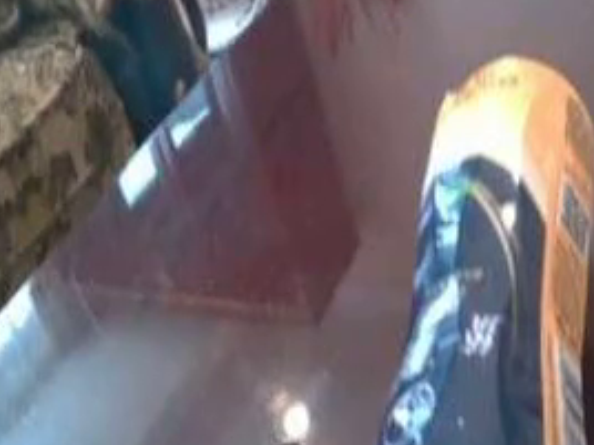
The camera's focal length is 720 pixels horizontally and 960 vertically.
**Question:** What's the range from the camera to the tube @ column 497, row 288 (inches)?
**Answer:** 7.7 inches

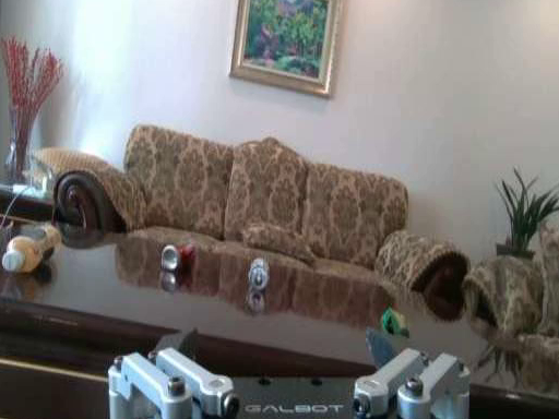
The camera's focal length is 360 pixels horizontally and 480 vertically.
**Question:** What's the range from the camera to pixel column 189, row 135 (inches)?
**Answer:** 98.7 inches

